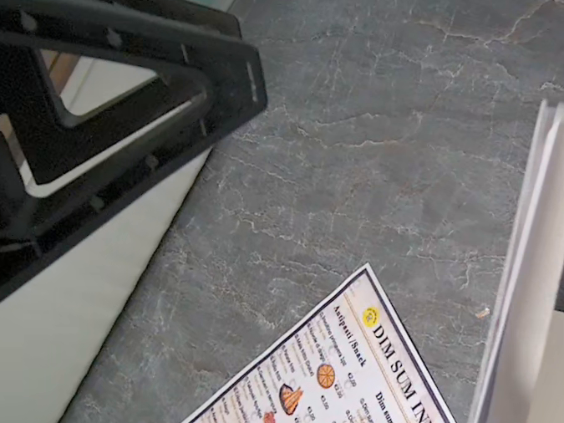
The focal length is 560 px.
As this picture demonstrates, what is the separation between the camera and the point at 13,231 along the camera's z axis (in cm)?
13.7

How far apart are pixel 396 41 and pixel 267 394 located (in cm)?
26.8

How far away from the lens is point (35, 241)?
14.2 cm

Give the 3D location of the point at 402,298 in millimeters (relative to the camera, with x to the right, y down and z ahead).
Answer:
(81, 54, 363)

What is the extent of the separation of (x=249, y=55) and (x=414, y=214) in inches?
10.09

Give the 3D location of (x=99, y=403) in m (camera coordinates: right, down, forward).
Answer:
(-0.149, 0.156, 0.511)

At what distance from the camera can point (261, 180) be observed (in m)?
0.487

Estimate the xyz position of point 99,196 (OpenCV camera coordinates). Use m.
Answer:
(-0.040, -0.002, 0.146)

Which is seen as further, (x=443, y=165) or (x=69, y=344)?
(x=69, y=344)

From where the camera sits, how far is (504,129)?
36.0 centimetres

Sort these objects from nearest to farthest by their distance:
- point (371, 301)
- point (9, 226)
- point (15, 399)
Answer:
1. point (9, 226)
2. point (371, 301)
3. point (15, 399)

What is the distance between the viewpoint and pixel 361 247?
39.9 cm

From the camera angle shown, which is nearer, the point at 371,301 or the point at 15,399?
the point at 371,301

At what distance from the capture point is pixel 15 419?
0.499 m

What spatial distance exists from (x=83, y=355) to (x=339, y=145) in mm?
275

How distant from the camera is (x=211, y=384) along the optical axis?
44.1cm

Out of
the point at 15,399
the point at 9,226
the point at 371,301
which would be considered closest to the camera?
the point at 9,226

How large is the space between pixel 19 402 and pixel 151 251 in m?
0.151

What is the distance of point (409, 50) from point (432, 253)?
0.158 meters

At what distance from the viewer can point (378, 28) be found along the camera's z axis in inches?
18.33

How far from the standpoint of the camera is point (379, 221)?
397mm

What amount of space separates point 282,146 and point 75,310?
0.206 meters
